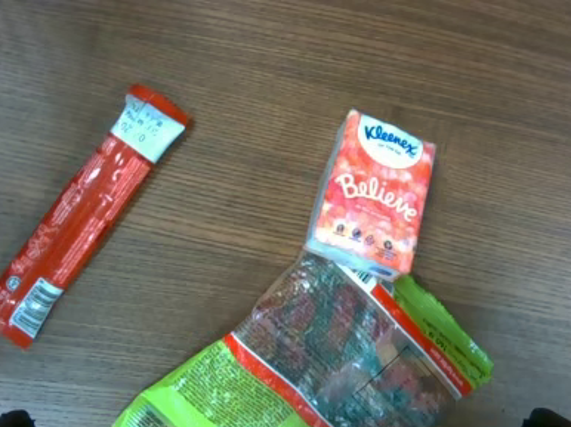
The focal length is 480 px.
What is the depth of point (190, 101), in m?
0.258
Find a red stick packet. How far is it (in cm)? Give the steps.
Pixel: (12, 308)
Opposite edges: (58, 199), (103, 232)
Apparent span = √((103 − 58)² + (232 − 199)²) = 56 px
Actual span ≈ 2.8 cm
Distance = focal length × actual span / apparent span = 480 × 2.8 / 56 = 24.0 cm
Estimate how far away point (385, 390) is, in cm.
26.4
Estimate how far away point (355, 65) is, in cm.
26.6
